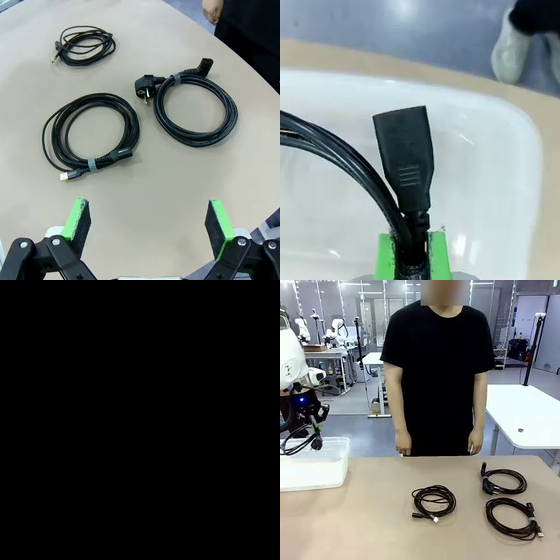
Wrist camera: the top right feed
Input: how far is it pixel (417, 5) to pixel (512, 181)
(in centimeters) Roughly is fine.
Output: 110 centimeters
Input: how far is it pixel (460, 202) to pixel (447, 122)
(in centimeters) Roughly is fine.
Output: 8 centimeters
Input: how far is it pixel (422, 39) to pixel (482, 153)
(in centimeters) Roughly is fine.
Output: 97 centimeters
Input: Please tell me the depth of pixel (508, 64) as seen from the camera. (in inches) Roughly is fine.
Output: 44 inches
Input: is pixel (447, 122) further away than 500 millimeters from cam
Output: no
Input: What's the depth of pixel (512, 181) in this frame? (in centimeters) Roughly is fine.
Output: 26 centimeters
